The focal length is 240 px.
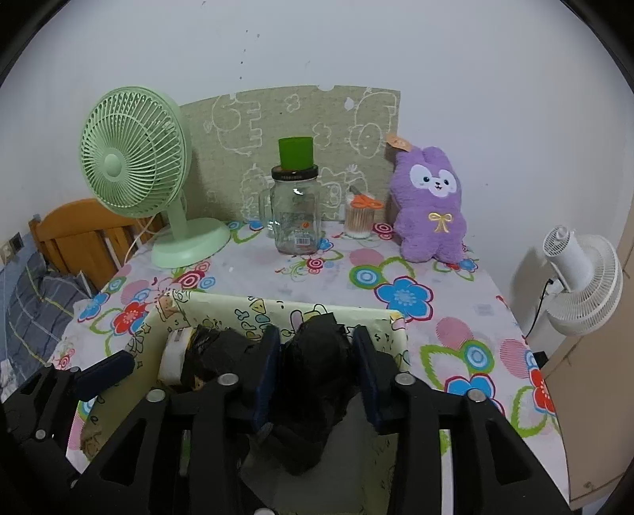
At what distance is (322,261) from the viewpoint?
0.390 metres

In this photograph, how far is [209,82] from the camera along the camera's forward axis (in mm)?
346

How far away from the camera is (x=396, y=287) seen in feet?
1.099

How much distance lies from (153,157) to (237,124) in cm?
22.3

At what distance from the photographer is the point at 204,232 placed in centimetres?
43.8

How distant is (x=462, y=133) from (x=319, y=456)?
1.833 feet

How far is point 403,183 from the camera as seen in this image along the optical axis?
37.6 cm

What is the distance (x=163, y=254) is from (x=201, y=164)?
0.215m

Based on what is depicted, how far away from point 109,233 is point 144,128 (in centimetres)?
52.7

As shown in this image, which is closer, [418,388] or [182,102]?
[418,388]

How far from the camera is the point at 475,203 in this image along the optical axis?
1.491 ft

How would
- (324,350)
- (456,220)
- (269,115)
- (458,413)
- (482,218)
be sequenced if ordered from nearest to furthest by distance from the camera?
(458,413) → (324,350) → (456,220) → (269,115) → (482,218)

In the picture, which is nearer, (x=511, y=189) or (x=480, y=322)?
(x=480, y=322)

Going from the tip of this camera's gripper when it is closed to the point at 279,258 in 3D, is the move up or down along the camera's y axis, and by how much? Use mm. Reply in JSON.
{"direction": "up", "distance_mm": 59}

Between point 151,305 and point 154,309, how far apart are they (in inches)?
7.25

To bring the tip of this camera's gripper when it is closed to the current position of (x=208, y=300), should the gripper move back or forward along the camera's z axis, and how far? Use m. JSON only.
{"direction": "forward", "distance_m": 0.050}

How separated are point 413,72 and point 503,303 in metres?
0.436

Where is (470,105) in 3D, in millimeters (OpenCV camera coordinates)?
(313, -335, 330)

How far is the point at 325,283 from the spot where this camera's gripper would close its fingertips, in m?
0.219

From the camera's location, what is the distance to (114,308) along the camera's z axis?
0.977 ft

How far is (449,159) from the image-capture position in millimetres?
409

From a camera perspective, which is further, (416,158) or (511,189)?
(511,189)

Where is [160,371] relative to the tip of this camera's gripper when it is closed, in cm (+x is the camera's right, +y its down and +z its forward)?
(-11.6, 3.8, 1.5)

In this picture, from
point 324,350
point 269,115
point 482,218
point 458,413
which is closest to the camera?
point 458,413

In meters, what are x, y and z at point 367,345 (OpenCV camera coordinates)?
(0.022, 0.031, 0.097)

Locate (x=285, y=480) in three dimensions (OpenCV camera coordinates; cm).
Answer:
(-2.4, 16.4, 13.8)

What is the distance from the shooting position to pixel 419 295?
12.56 inches
